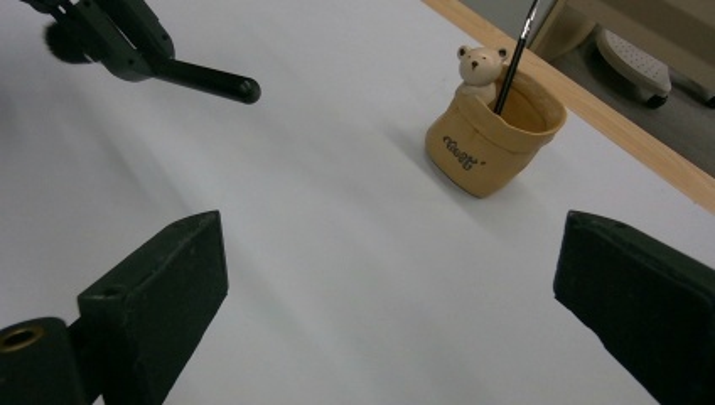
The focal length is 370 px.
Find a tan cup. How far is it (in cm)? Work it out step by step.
Position in the image: (483, 145)
Endpoints: (447, 176), (536, 81)
Size in the image = √((536 − 447)² + (176 − 81)²) = 130 px
Actual size ≈ 9.8 cm
Distance from the camera = focal length × actual size / size in the image = 370 × 9.8 / 130 = 27.9 cm
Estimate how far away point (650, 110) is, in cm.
156.7
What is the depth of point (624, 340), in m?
0.076
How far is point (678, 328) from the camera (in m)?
0.065
